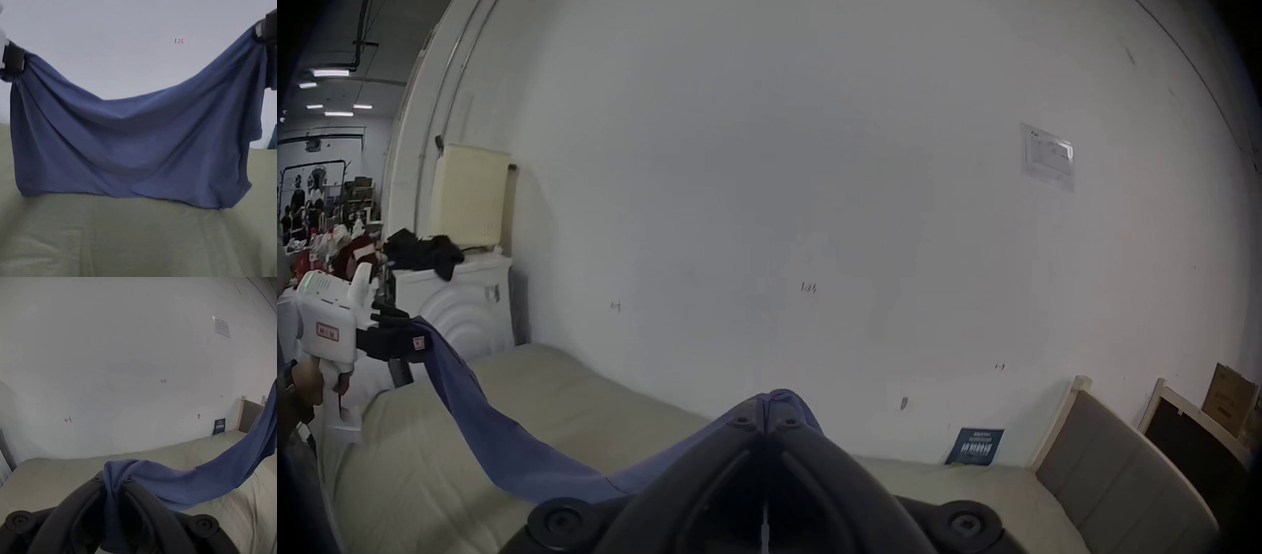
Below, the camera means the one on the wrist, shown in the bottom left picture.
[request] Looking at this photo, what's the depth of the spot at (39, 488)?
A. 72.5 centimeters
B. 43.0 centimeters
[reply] B. 43.0 centimeters
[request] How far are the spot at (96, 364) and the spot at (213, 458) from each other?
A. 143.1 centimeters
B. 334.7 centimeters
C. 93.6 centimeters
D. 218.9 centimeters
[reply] C. 93.6 centimeters
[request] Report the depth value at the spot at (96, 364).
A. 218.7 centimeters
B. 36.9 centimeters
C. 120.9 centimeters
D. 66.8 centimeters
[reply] D. 66.8 centimeters
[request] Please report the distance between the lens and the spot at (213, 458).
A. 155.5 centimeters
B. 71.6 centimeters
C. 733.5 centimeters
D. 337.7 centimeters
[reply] B. 71.6 centimeters
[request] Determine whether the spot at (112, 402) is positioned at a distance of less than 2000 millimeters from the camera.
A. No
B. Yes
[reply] B. Yes
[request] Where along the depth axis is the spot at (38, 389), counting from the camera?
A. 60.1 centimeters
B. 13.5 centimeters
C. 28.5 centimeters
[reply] A. 60.1 centimeters
